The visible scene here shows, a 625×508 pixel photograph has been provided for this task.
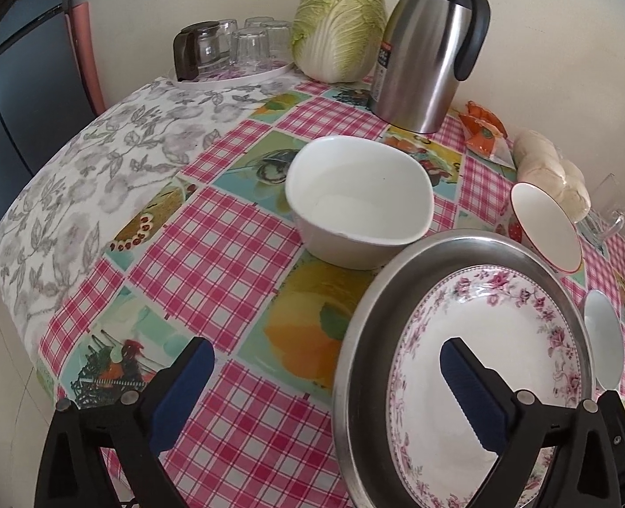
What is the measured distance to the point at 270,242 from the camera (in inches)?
9.15

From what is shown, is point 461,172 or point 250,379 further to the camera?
point 461,172

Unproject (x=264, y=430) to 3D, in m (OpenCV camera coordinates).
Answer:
(-0.034, 0.119, 0.153)

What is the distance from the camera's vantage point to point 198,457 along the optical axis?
0.14 m

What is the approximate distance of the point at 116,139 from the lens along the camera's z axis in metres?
0.31

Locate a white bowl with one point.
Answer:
(358, 206)

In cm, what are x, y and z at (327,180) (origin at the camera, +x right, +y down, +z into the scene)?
(1.4, -6.8, 24.7)

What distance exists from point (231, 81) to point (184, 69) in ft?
0.33

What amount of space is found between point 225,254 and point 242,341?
0.08 metres

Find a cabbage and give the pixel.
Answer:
[340, 25]

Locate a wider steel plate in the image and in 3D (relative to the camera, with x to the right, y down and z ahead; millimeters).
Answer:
[371, 313], at (32, 32, 141)

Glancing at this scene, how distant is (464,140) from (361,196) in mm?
258

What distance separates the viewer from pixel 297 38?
343 mm

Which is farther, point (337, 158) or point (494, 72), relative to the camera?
point (494, 72)

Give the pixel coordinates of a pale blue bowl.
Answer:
(603,344)

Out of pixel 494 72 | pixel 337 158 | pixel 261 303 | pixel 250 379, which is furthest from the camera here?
pixel 494 72

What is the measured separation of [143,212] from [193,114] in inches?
7.60

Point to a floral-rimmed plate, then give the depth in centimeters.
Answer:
[504,335], 16.4 centimeters

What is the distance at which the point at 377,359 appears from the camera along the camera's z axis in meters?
0.13

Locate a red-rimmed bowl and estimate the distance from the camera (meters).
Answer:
(543, 224), 0.228 meters

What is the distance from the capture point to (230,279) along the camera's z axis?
0.21 m

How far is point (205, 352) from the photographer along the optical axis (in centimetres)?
9.6

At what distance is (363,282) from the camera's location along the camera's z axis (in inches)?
8.68
